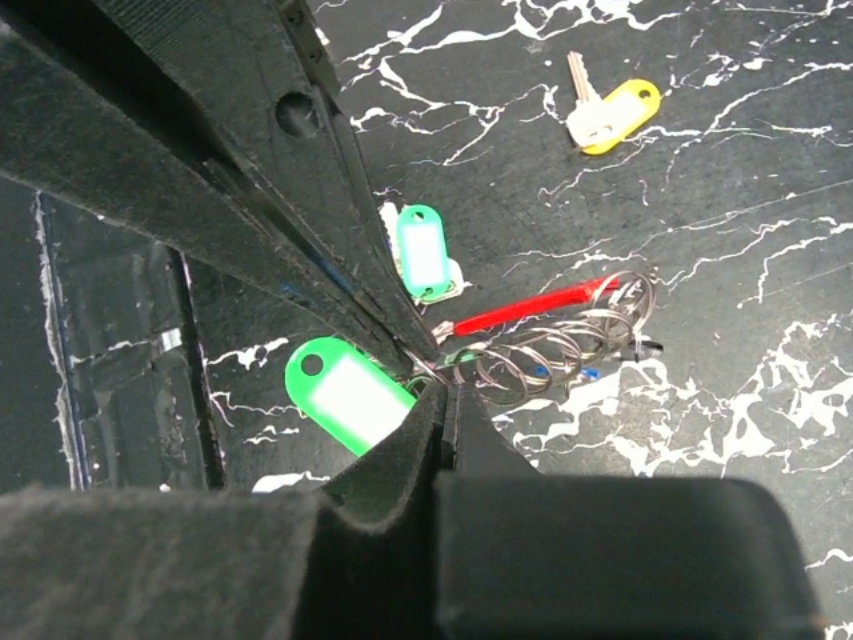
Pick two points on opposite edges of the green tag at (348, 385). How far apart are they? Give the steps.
True span ≈ 2.2 cm
Edges: (318, 423), (369, 361)
Apparent span = √((369 − 318)² + (423 − 361)²) = 80 px
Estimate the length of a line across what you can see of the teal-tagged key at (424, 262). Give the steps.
True span ≈ 4.6 cm
Edges: (418, 204), (428, 298)
Apparent span = √((428 − 418)² + (298 − 204)²) = 95 px
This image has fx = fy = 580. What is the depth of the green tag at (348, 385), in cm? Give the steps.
Distance = focal length × true span ÷ apparent span = 580 × 2.2 ÷ 80 = 15.9 cm
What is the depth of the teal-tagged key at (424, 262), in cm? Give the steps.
Distance = focal length × true span ÷ apparent span = 580 × 4.6 ÷ 95 = 28.1 cm
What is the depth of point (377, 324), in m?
0.15
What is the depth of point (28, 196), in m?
0.31
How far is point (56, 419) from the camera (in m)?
0.29
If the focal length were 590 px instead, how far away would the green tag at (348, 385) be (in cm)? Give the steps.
Distance = focal length × true span ÷ apparent span = 590 × 2.2 ÷ 80 = 16.2 cm
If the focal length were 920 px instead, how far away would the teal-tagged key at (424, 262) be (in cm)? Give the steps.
Distance = focal length × true span ÷ apparent span = 920 × 4.6 ÷ 95 = 44.5 cm
